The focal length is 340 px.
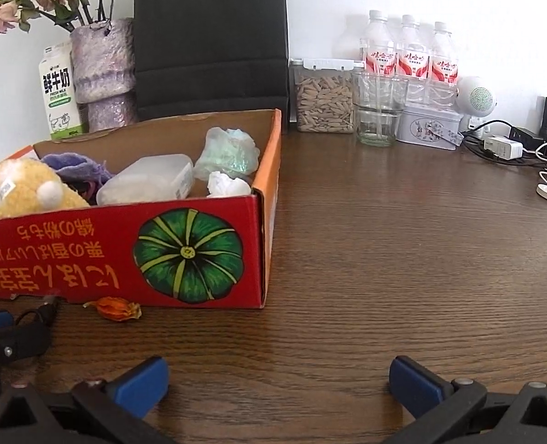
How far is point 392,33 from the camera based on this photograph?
526mm

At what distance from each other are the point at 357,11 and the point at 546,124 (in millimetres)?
470

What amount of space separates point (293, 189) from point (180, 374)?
0.230 meters

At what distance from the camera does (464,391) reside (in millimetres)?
73

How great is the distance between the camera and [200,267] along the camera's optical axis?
17.5 centimetres

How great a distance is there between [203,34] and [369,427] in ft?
1.844

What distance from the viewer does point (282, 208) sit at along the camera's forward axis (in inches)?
12.07

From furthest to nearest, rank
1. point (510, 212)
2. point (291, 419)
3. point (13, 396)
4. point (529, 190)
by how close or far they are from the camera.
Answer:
point (529, 190) > point (510, 212) > point (291, 419) > point (13, 396)

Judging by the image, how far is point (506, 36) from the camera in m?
0.505

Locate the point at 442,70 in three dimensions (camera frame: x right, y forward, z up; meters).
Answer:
(0.301, 0.528, 0.290)

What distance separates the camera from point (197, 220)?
0.526ft

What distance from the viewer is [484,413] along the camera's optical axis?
6.8 cm

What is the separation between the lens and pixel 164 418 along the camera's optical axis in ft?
0.425

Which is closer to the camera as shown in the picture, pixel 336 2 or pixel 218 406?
pixel 218 406

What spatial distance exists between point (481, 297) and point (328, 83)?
0.422 m

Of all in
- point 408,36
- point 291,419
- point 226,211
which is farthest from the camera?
point 408,36

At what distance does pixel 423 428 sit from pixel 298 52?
0.647 m

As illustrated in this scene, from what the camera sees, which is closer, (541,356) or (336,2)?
(541,356)

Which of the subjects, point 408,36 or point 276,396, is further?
point 408,36

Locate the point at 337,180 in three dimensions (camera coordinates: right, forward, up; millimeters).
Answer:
(69, 364, 46)

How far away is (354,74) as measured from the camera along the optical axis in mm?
495

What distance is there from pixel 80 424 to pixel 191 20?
571 millimetres

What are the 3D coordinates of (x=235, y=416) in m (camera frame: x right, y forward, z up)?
(-0.017, 0.131, -0.084)
